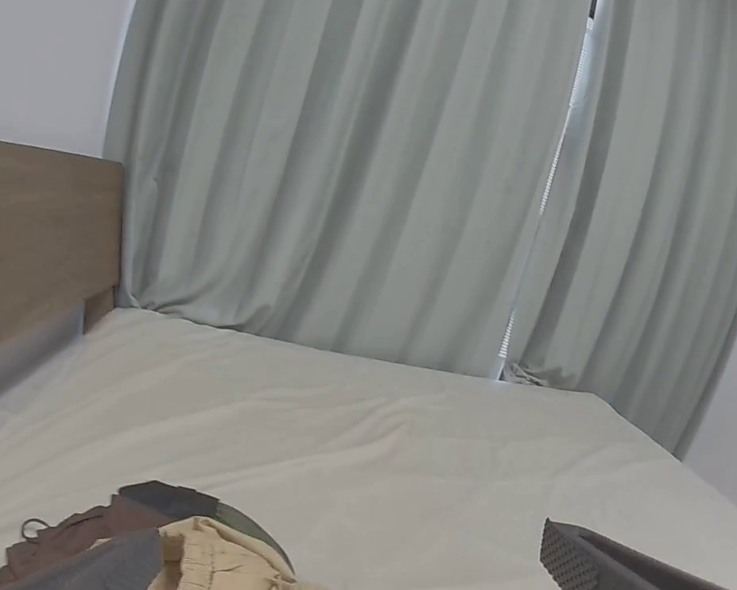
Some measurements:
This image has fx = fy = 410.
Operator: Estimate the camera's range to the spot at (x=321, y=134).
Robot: 1.258 m.
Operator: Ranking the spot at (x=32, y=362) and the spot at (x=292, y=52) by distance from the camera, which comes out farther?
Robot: The spot at (x=292, y=52).
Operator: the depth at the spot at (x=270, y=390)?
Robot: 1.007 m.
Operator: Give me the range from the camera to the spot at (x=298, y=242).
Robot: 1.339 m.
